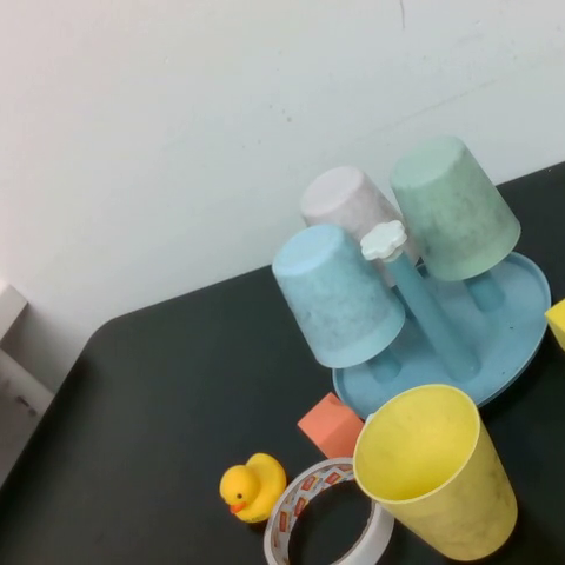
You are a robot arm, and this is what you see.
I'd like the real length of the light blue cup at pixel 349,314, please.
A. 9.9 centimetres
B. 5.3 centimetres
A. 9.9 centimetres
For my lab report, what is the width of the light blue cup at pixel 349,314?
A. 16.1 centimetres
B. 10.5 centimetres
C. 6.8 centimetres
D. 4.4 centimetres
C. 6.8 centimetres
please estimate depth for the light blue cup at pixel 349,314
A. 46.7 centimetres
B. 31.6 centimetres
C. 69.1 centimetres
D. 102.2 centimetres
A. 46.7 centimetres
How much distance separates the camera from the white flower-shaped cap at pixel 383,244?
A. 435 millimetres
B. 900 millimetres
A. 435 millimetres
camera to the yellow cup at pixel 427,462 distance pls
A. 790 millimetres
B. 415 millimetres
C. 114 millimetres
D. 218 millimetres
B. 415 millimetres
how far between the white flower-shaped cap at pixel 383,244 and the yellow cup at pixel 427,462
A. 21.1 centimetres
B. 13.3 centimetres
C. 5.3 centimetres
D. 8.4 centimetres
B. 13.3 centimetres
